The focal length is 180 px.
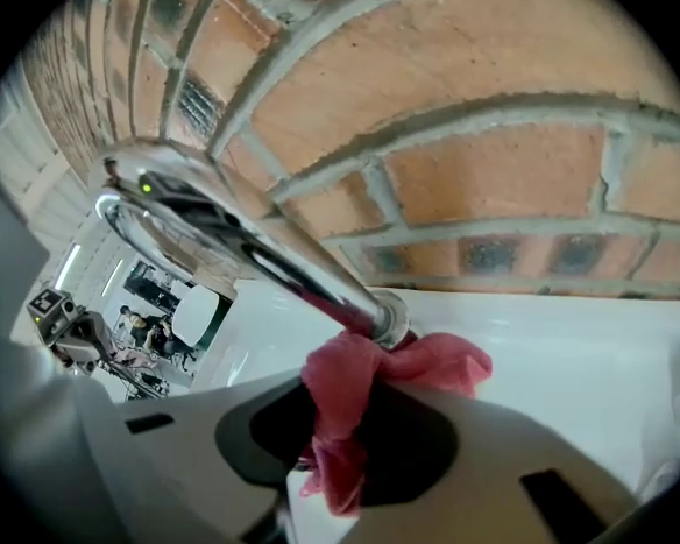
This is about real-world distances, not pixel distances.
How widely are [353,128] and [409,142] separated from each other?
2.8 centimetres

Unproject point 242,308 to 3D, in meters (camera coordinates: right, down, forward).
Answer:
(-0.275, 0.100, 0.453)

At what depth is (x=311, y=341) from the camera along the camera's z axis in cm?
26.9

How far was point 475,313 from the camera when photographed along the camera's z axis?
0.139m

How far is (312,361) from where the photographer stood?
0.279 feet

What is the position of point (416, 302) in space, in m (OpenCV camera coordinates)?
(0.080, 0.031, 0.174)

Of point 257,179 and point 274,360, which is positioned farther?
point 274,360

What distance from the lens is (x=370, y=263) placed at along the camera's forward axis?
0.172 metres

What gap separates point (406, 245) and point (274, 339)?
317 mm

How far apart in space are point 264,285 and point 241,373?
0.712 ft

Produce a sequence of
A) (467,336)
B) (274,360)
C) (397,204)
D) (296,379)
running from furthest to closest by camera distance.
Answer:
(274,360), (467,336), (397,204), (296,379)

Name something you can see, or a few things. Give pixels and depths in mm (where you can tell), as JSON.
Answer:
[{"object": "chrome faucet", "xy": [238, 246]}, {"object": "pink cloth", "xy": [359, 386], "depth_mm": 79}]

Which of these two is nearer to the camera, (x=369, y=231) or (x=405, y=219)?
(x=405, y=219)

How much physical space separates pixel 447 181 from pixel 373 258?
3.72 inches

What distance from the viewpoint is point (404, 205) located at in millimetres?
102

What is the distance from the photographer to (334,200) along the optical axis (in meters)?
0.120

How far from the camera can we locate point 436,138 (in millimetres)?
63

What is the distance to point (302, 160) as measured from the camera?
9.9cm
